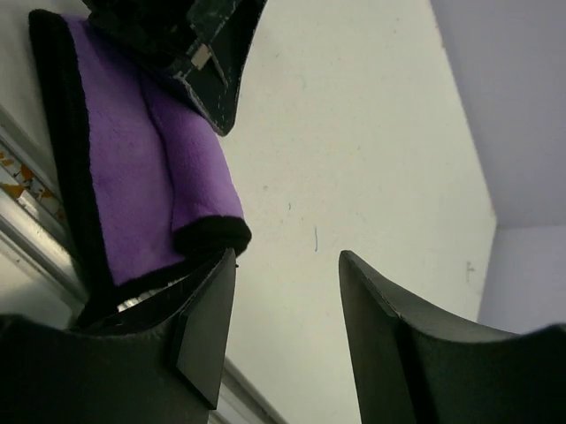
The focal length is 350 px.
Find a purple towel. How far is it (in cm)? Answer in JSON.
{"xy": [152, 202], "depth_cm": 19.2}
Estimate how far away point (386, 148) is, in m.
0.449
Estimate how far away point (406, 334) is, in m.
0.069
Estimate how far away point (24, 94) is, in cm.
16.9
